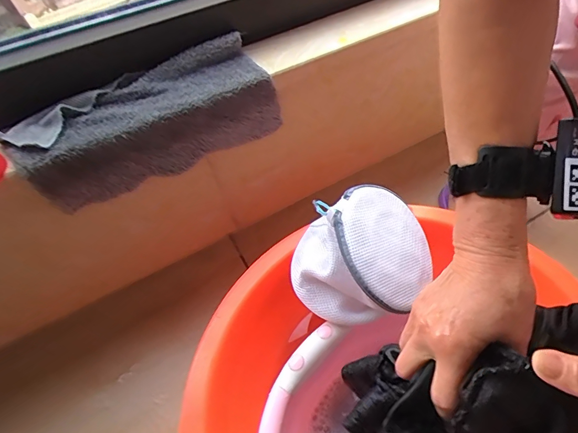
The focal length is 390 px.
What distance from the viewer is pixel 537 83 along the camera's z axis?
25.6cm

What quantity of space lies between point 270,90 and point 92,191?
0.267 meters

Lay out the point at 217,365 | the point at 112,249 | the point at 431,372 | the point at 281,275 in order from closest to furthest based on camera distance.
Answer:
the point at 431,372
the point at 217,365
the point at 281,275
the point at 112,249

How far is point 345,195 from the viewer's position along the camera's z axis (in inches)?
19.02

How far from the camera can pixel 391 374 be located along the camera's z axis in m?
0.334

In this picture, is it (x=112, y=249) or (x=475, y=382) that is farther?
(x=112, y=249)

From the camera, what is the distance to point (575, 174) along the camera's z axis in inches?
9.89

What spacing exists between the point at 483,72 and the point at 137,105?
41.9 cm

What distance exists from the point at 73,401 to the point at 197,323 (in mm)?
200

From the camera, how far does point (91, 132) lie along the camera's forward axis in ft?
1.645

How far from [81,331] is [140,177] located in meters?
0.321

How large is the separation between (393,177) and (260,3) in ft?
1.352

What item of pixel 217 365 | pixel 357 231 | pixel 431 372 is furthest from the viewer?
pixel 217 365

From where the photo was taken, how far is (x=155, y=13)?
1.780 ft

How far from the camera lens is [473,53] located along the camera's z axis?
0.250m

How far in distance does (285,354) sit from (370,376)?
10.36 inches

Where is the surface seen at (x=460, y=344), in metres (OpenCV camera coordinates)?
(0.120, 0.089, 0.262)

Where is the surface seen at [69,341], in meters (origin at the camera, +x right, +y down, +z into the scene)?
(-0.358, 0.206, 0.700)

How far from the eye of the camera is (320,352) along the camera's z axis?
1.562ft

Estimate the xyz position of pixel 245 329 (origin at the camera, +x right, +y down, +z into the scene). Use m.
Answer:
(-0.056, 0.153, 0.542)

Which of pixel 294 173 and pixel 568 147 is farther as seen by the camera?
pixel 294 173

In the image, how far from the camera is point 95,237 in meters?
0.627

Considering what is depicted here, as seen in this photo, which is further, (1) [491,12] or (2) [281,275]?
(2) [281,275]
